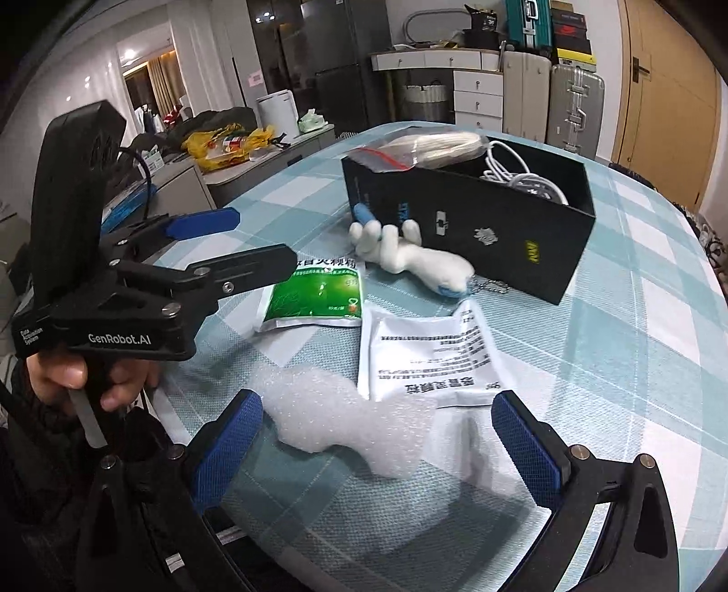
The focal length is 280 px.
[request] In three-dimensional space, how far apart are the black box at (478, 228) and the white foam sheet at (346, 419), in cm? A rough figure will do.
[reply] 14
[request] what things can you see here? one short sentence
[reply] there's a black box with a white cable and a plastic bag in it, a small white toy-like thing, a green and white sachet, a white printed sachet, a piece of white foam, a hand-held gripper, and some suitcases in the back.
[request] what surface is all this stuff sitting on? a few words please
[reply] a table with a checked tablecloth
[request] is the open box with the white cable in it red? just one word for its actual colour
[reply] black
[request] What distance is the surface at (537, 471) from the camera at, in cm? A rough figure will do.
[reply] 7
[request] What distance is there between the white plush toy at (410, 260) and the surface at (283, 298), in cm? A rough figure will do.
[reply] 9
